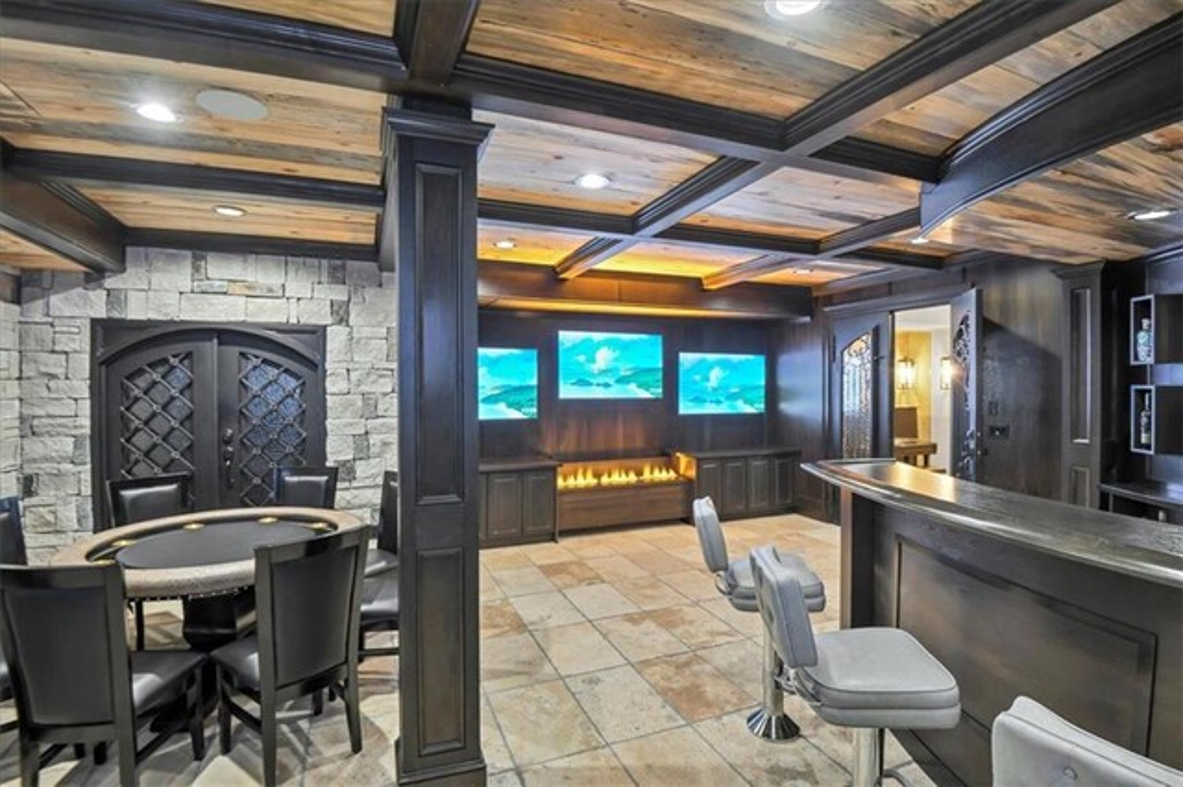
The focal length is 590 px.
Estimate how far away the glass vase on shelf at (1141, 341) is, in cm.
383.8
